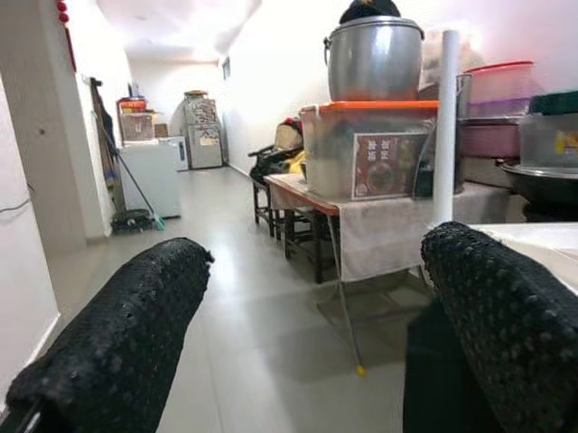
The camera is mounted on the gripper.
The surface at (x=545, y=270) — depth?
A. 106 mm
B. 46 mm
C. 70 mm
D. 162 mm
C

What's the camera's distance to the surface at (x=307, y=132)?
A. 3696 mm
B. 6538 mm
C. 1181 mm
D. 2089 mm
C

Depth of the surface at (x=172, y=264) from the viewer?
A. 82 mm
B. 45 mm
A

What is the Euclidean distance between the surface at (x=386, y=31) and the surface at (x=307, y=132)?
A. 199 mm
B. 110 mm
C. 362 mm
D. 60 mm
C

